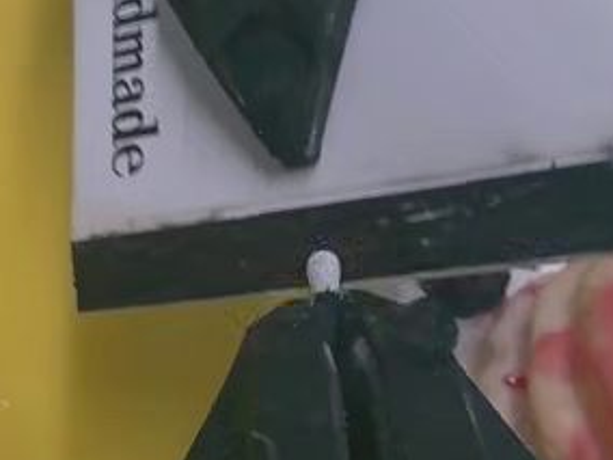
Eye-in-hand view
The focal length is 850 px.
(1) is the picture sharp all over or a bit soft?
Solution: it's a bit soft and blurry, especially over on the right side.
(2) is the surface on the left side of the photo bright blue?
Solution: no, it's yellow.
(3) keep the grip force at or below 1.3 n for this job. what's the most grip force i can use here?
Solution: you can use up to 1.3 n of grip force.
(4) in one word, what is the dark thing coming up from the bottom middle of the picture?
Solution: gripper
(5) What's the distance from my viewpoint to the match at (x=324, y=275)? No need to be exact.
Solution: around 11 centimetres
